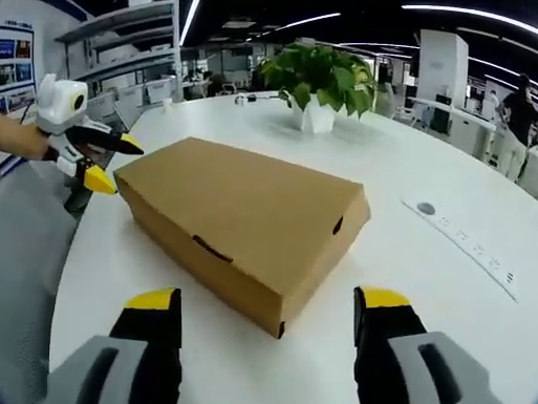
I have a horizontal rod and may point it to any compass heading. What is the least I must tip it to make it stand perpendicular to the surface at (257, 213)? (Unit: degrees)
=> 89
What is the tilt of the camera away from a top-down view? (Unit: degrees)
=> 55
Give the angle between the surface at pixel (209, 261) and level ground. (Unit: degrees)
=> 87
